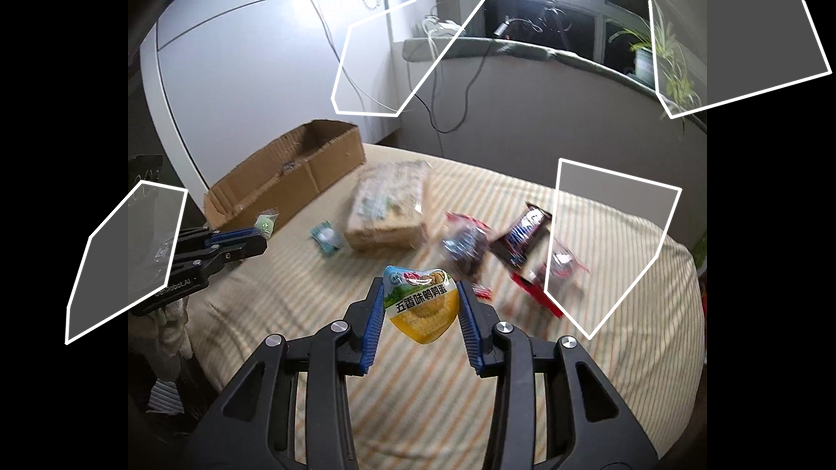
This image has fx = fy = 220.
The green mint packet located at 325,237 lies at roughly 238 millimeters from the camera.
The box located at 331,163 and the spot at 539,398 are 353 millimeters apart.
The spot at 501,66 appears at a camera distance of 420 millimeters.
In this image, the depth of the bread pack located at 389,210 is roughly 213 millimeters.
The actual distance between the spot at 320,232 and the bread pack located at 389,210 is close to 95 millimeters.
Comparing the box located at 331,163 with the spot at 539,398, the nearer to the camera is the spot at 539,398.
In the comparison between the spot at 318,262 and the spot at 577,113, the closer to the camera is the spot at 318,262.
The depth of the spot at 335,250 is 228 millimeters.
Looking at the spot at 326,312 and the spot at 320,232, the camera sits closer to the spot at 326,312.
